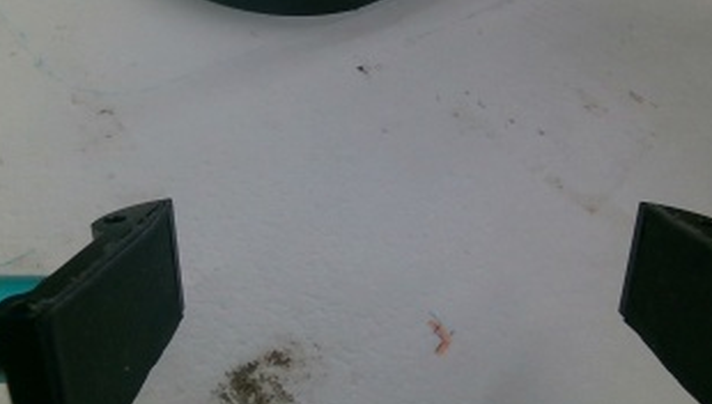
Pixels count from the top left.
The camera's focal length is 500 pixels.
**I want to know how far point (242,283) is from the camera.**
Roughly 157 millimetres

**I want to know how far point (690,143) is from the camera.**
Roughly 248 millimetres

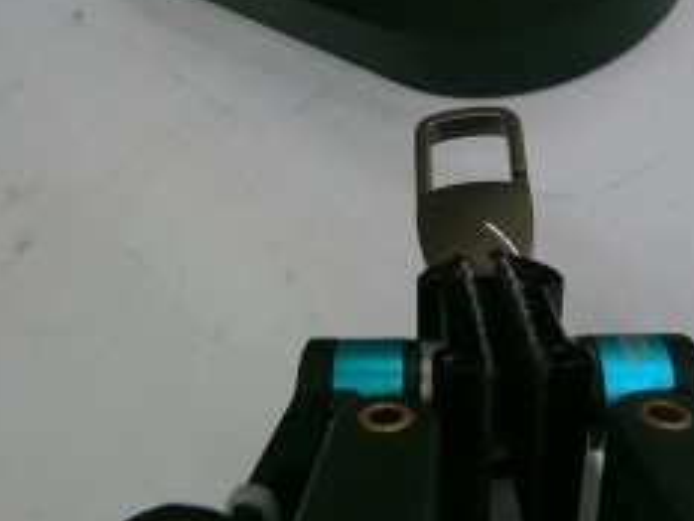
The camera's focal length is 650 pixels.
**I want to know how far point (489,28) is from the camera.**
Roughly 258 millimetres

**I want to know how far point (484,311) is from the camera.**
Roughly 98 millimetres

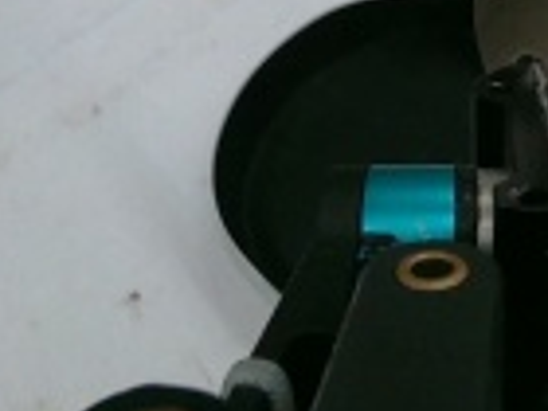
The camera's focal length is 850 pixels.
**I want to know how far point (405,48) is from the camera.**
Roughly 389 millimetres

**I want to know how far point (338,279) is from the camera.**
Roughly 85 millimetres

